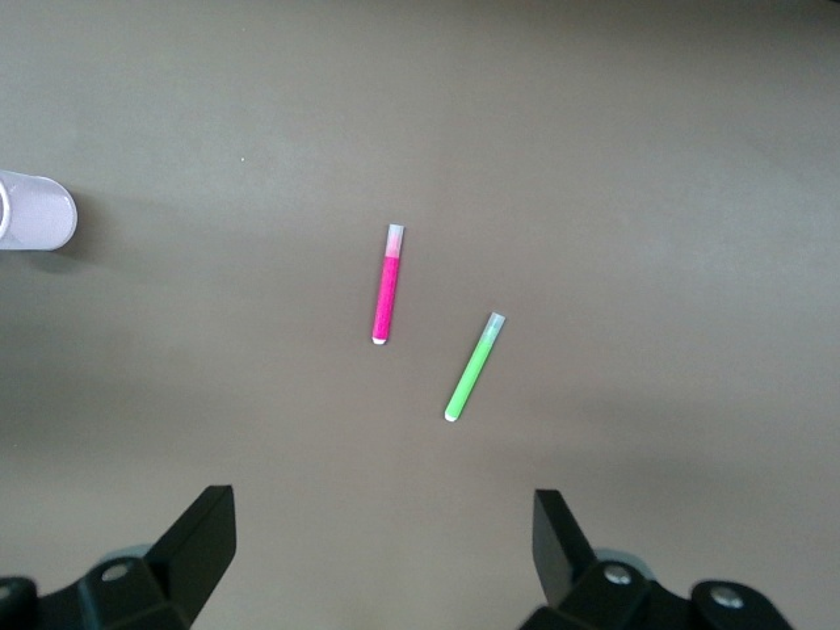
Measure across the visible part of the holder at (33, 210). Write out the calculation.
Actual span ≈ 7.6 cm
Edges: (38, 176), (38, 250)
Span in pixels = 250 - 176 = 74 px
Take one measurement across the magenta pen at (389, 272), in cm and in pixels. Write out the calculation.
Actual span ≈ 13.2 cm
Edges: (379, 344), (397, 225)
Span in pixels = √((397 - 379)² + (344 - 225)²) = 120 px
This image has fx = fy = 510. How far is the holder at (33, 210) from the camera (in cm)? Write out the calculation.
Distance = focal length × actual span / span in pixels = 510 × 7.6 / 74 = 52.4 cm
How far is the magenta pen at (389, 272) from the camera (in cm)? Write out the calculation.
Distance = focal length × actual span / span in pixels = 510 × 13.2 / 120 = 56.1 cm
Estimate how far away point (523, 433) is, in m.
0.579
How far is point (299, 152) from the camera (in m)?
0.550
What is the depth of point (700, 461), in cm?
57.6
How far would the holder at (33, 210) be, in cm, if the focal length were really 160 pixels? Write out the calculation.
Distance = focal length × actual span / span in pixels = 160 × 7.6 / 74 = 16.4 cm
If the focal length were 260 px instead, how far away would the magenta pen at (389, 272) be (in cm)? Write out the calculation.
Distance = focal length × actual span / span in pixels = 260 × 13.2 / 120 = 28.6 cm
